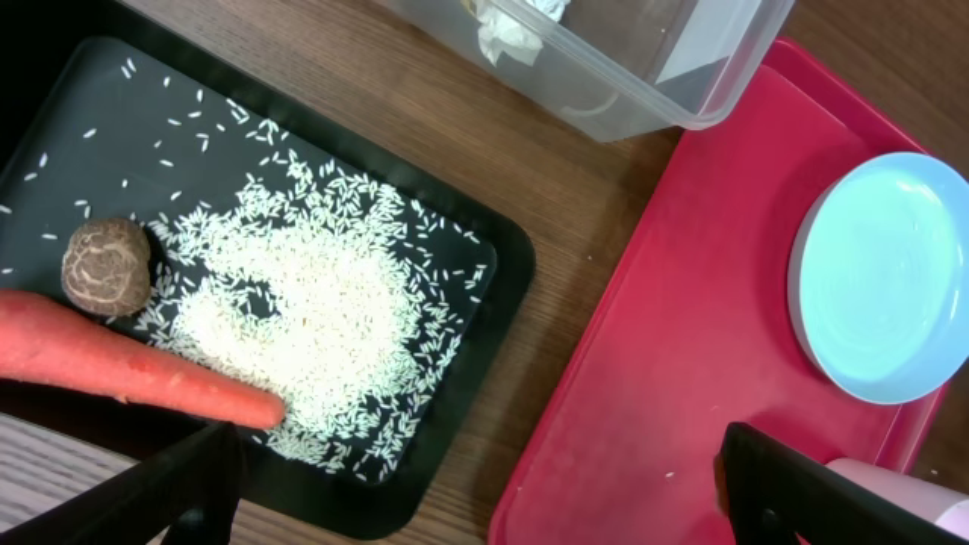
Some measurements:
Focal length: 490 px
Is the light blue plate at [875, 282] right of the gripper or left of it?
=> Right
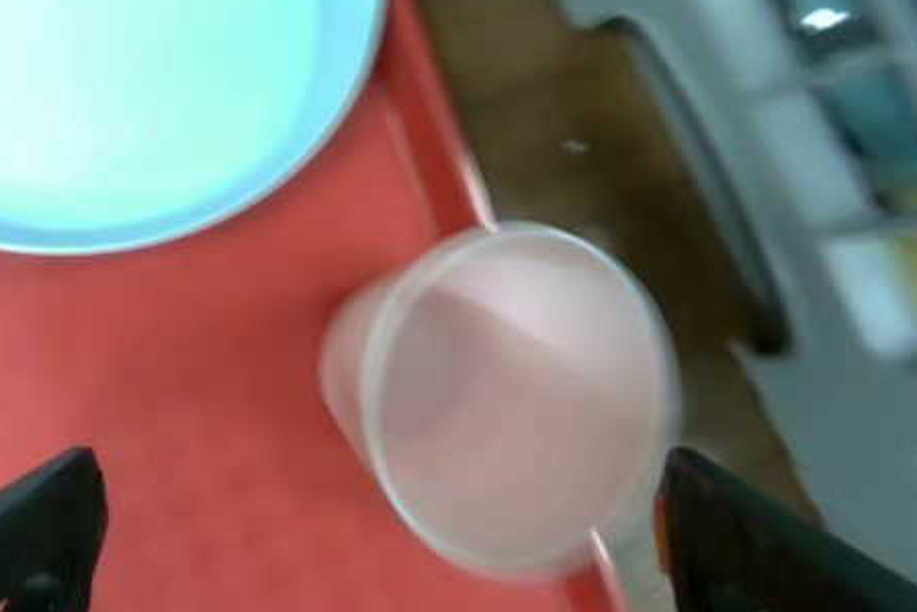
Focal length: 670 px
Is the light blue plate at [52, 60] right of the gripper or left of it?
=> Left
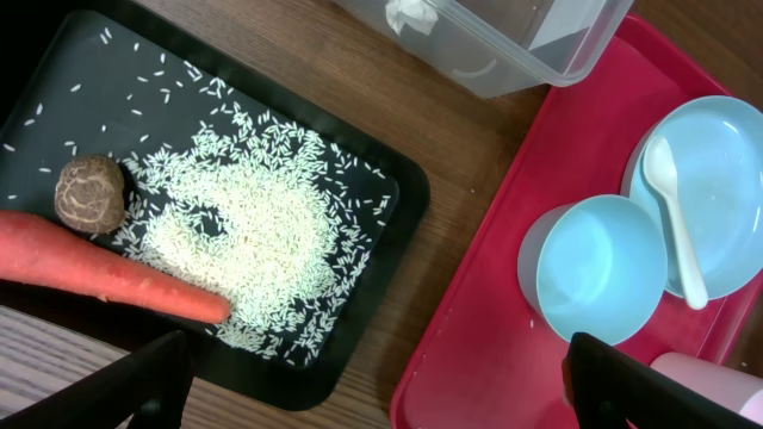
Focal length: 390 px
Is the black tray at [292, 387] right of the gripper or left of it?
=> Left
